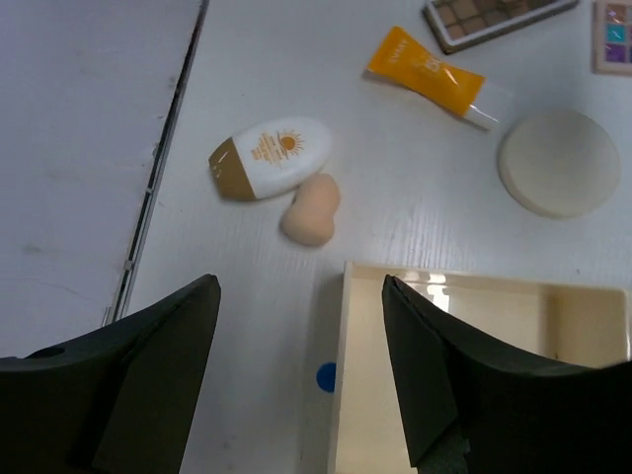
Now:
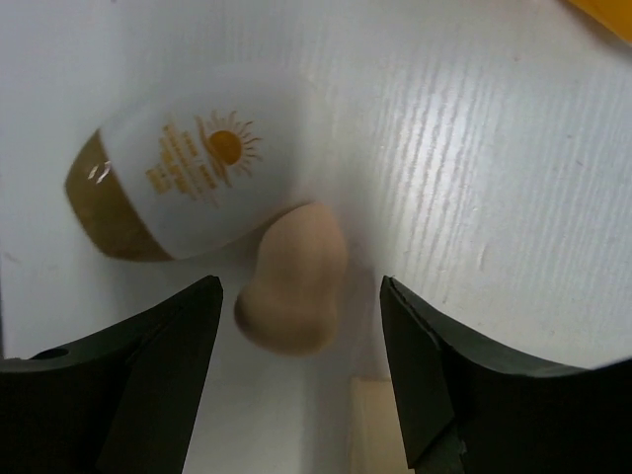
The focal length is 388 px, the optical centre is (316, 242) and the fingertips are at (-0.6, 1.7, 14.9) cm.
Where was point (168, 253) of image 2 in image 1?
[254, 192]
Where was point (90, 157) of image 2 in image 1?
[225, 147]
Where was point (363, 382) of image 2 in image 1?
[353, 265]
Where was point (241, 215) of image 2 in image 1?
[291, 174]
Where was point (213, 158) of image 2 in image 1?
[282, 147]
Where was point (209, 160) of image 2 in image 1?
[280, 147]
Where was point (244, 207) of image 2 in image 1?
[293, 170]
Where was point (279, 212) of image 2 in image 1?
[309, 176]
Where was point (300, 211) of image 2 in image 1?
[319, 174]
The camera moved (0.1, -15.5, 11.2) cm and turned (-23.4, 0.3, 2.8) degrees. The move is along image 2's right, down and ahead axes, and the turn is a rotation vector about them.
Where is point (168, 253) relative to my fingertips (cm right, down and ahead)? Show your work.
In image 1: (254, 192)
Lens distortion: small
Without the rotation = (254, 192) rotated by (23.4, -0.3, -2.8) degrees = (235, 15)
Shift in y = 15 − 253 = -238 px
Pixels from centre = 15 − 242 = -227 px
Depth = (focal length × move down − pixels from centre × move ahead) / shift = (388 × (-15.5) − (-227) × 11.2) / (-238) = (-6014 − (-2542.4)) / (-238) = -3471.6 / (-238) = 14.6 cm
Right of the camera = (x − centre x) × depth / focal length = (168 − 316) × 14.6 / 388 = -5.6 cm
Down from the camera = (y − centre y) × depth / focal length = (253 − 242) × 14.6 / 388 = 0.4 cm
Offset = (right, down, depth) − fingertips = (-5.6, 0.4, 14.6) − (-0.6, 1.7, 14.9) = (-5.0, -1.3, -0.3) cm
Between the fingers? maybe
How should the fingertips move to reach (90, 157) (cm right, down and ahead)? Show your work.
In image 1: (225, 147)
Lens distortion: small
Without the rotation = (225, 147) rotated by (23.4, -0.3, -2.8) degrees = (193, -46)
Shift in y = -46 − 157 = -203 px
Pixels from centre = -46 − 242 = -288 px
Depth = (focal length × move down − pixels from centre × move ahead) / shift = (388 × (-15.5) − (-288) × 11.2) / (-203) = (-6014 − (-3225.6)) / (-203) = -2788.4 / (-203) = 13.7 cm
Right of the camera = (x − centre x) × depth / focal length = (90 − 316) × 13.7 / 388 = -8.0 cm
Down from the camera = (y − centre y) × depth / focal length = (157 − 242) × 13.7 / 388 = -3.0 cm
Offset = (right, down, depth) − fingertips = (-8.0, -3.0, 13.7) − (-0.6, 1.7, 14.9) = (-7.4, -4.7, -1.2) cm
Between the fingers? no
